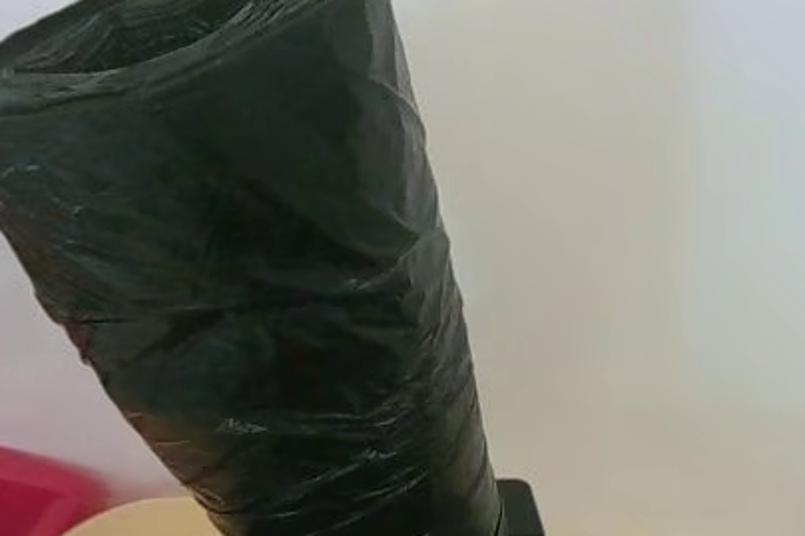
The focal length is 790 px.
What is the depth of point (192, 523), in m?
0.302
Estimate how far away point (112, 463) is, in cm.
32.4
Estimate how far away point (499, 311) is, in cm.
22.2
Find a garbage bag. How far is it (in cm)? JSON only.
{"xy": [198, 168], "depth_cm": 7.6}
